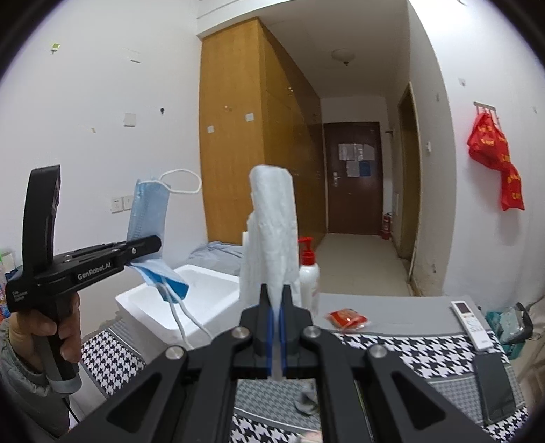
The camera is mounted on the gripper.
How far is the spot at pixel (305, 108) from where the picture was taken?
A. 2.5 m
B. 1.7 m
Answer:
A. 2.5 m
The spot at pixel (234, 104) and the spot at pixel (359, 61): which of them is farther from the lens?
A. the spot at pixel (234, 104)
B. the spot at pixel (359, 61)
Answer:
B. the spot at pixel (359, 61)
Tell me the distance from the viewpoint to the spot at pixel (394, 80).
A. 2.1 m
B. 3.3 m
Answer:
A. 2.1 m
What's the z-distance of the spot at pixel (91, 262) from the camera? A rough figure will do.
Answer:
0.1 m
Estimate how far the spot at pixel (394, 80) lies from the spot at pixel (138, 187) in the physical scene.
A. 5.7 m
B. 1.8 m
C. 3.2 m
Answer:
C. 3.2 m
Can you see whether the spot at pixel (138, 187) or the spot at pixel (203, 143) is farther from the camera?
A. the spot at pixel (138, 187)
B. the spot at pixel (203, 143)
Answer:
B. the spot at pixel (203, 143)
